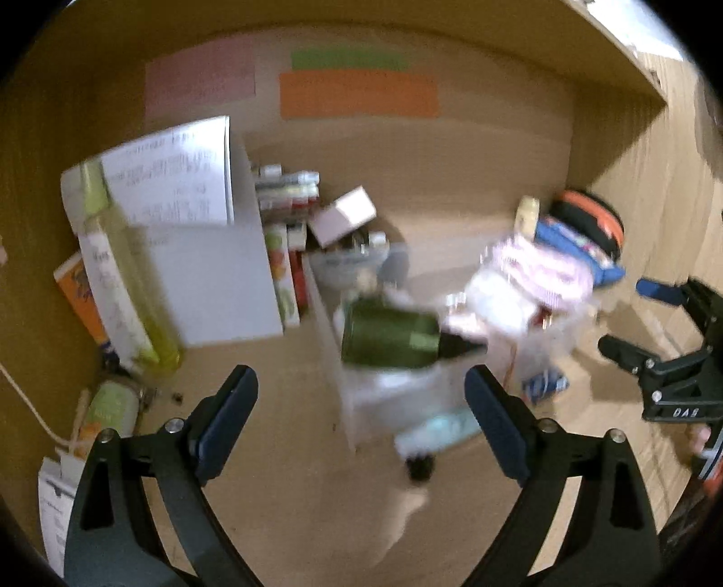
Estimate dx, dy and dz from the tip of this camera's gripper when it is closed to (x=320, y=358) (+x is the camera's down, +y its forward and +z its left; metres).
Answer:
(0.030, 0.128, 0.039)

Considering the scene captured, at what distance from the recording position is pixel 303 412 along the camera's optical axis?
208 millimetres

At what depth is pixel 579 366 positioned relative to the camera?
22.5 cm

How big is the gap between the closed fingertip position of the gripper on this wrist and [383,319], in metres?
0.03

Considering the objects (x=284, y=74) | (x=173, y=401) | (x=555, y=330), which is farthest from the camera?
(x=284, y=74)

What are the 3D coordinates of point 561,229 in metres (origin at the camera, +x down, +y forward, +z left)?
(-0.105, 0.371, -0.338)

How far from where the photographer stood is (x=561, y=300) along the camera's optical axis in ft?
0.62

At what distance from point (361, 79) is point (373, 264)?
0.24 meters

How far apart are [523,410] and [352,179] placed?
0.34 m

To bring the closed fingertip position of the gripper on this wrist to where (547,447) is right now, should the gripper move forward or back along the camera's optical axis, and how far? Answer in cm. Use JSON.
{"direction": "back", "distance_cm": 7.6}

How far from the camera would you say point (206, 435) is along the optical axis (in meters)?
0.06

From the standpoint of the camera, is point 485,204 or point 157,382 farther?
point 485,204

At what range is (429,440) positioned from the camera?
6.80 inches

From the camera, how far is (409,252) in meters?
0.29

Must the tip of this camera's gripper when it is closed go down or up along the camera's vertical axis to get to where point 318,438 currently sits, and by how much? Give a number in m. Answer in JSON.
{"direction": "down", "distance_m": 0.077}

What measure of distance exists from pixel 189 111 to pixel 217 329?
266mm

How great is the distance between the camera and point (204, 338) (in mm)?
267

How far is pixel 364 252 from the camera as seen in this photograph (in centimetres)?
27.5

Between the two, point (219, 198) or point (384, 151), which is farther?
point (384, 151)

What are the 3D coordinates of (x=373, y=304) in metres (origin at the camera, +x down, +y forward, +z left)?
(0.007, 0.160, -0.007)

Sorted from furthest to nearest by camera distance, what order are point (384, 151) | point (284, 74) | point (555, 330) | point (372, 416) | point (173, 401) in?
point (384, 151), point (284, 74), point (173, 401), point (555, 330), point (372, 416)

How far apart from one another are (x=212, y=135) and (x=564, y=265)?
304 millimetres

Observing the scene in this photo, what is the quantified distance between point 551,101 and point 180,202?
56.8 centimetres

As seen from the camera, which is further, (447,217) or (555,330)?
(447,217)

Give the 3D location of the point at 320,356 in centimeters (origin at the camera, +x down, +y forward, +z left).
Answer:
(6.2, 26.1, 4.0)

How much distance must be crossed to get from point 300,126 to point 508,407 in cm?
34.4

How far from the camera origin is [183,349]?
10.20 inches
